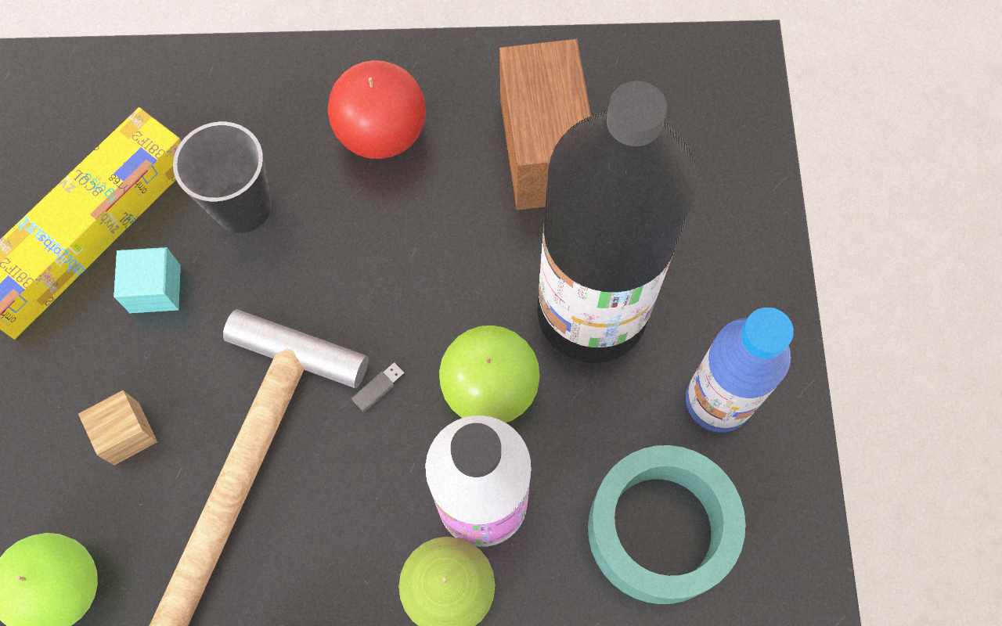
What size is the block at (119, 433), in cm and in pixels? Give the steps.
True size ≈ 4.6 cm
Edge pixels: (103, 400), (131, 455)
Size in the image = √((131 - 103)² + (455 - 400)²) = 62 px
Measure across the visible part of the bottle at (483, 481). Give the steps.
True size ≈ 6.4 cm
Edge pixels: (427, 481), (529, 481)
Size in the image = 529 - 427 = 102 px
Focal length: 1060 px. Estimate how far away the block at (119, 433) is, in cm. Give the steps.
Depth = focal length × true size / size in the image = 1060 × 4.6 / 62 = 78.6 cm
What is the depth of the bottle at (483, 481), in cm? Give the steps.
Depth = focal length × true size / size in the image = 1060 × 6.4 / 102 = 66.5 cm
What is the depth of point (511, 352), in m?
0.761
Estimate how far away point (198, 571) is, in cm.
75.1
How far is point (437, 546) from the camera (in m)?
0.727
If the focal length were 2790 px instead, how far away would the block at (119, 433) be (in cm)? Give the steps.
Depth = focal length × true size / size in the image = 2790 × 4.6 / 62 = 207.0 cm
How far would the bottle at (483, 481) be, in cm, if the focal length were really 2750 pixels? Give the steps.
Depth = focal length × true size / size in the image = 2750 × 6.4 / 102 = 172.5 cm
